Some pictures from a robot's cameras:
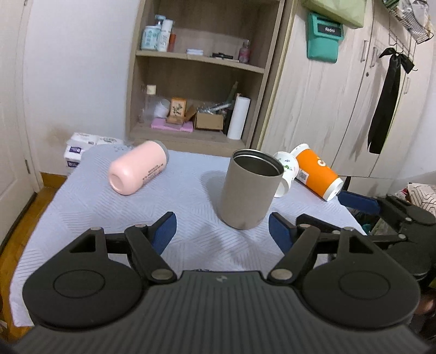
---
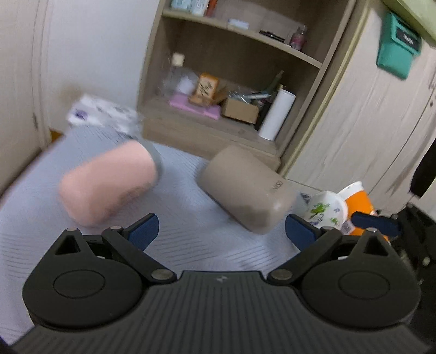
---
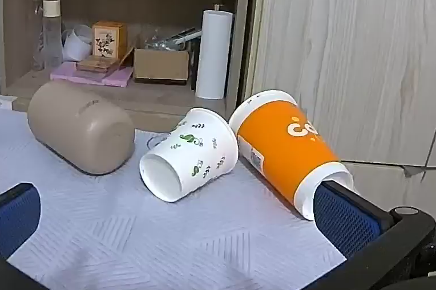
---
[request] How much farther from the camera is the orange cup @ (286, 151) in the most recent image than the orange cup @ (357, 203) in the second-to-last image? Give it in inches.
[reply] 4.7 inches
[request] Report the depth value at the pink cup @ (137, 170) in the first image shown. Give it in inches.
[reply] 11.6 inches
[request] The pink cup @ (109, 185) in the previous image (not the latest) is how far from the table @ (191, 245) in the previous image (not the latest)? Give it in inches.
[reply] 4.2 inches
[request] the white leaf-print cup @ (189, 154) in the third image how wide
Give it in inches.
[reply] 2.4 inches
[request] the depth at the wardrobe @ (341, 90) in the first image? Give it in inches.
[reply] 26.0 inches
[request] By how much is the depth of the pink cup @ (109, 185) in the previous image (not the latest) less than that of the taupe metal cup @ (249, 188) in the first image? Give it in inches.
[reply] 3.3 inches
